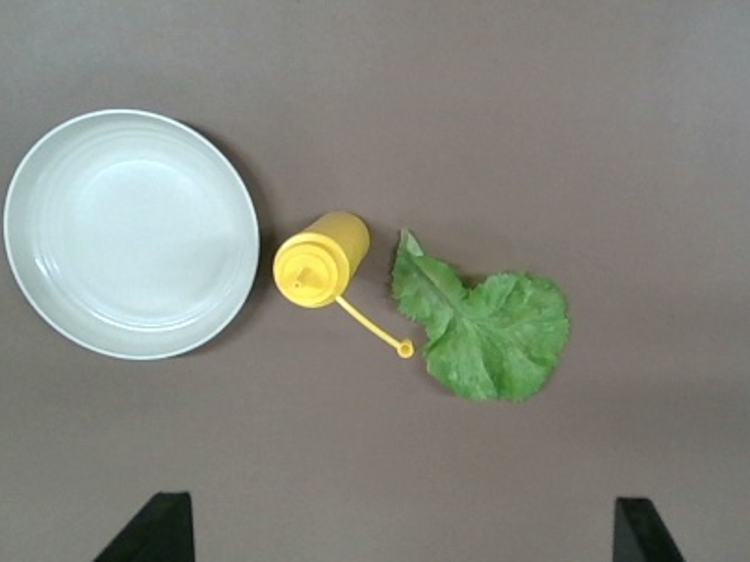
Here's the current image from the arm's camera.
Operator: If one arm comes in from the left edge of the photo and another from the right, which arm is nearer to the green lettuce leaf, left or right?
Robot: Right.
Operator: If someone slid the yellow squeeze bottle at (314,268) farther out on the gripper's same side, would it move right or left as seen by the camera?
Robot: Left.
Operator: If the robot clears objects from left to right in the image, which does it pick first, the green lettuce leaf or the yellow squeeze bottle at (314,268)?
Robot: The yellow squeeze bottle.
